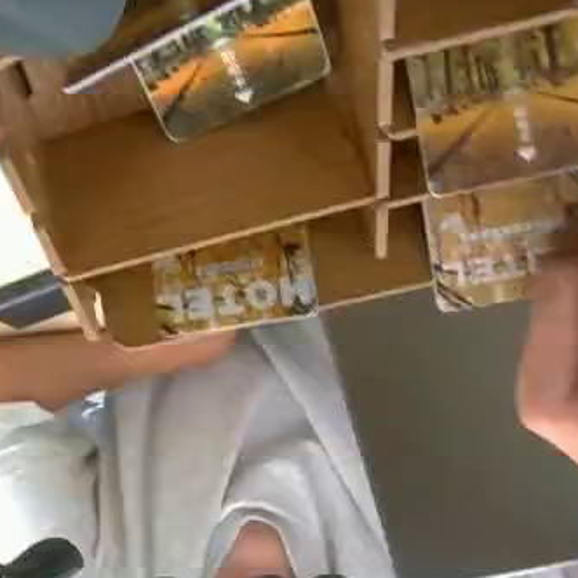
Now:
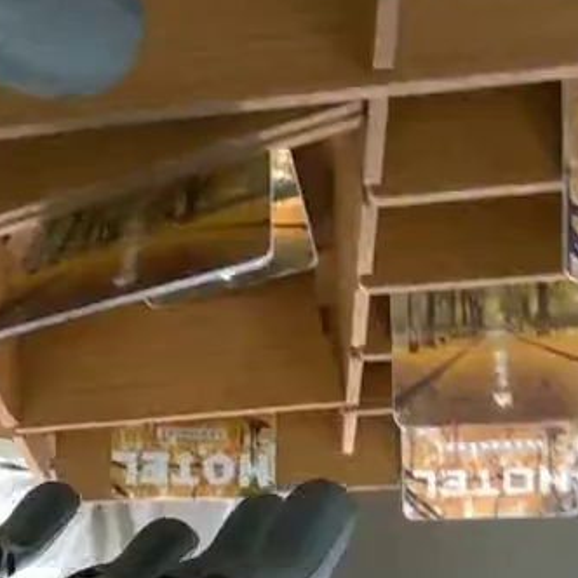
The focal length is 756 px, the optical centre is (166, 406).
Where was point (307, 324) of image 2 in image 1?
[327, 131]
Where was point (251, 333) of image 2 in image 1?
[276, 150]
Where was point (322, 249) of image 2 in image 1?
[332, 58]
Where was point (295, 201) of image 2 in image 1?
[303, 4]
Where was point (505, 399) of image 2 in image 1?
[530, 153]
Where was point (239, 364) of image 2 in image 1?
[270, 180]
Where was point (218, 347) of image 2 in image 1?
[247, 168]
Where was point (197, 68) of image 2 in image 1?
out of view
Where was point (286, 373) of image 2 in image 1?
[316, 180]
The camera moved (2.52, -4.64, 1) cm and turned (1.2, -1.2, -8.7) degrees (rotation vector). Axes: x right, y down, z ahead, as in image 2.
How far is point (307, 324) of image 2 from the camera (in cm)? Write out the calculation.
Match in image 1: (327, 131)
Lens distortion: small
Corrected for the turn = (327, 131) rotated by (-1.2, 1.2, 8.7) degrees = (381, 176)
Parallax in y = 176 - 324 = -148 px
Pixels from centre = 176 - 406 = -230 px
Depth = (focal length · move down - pixels from centre · move ahead) / parallax = (756 · (-4.64) - (-230) · 1) / (-148) = (-3507.84 - (-230)) / (-148) = -3277.84 / (-148) = 22.1 cm
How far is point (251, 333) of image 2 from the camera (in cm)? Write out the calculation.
Match in image 1: (276, 150)
Lens distortion: small
Corrected for the turn = (276, 150) rotated by (-1.2, 1.2, 8.7) degrees = (328, 187)
Parallax in y = 187 - 333 = -146 px
Pixels from centre = 187 - 406 = -219 px
Depth = (focal length · move down - pixels from centre · move ahead) / parallax = (756 · (-4.64) - (-219) · 1) / (-146) = (-3507.84 - (-219)) / (-146) = -3288.84 / (-146) = 22.5 cm
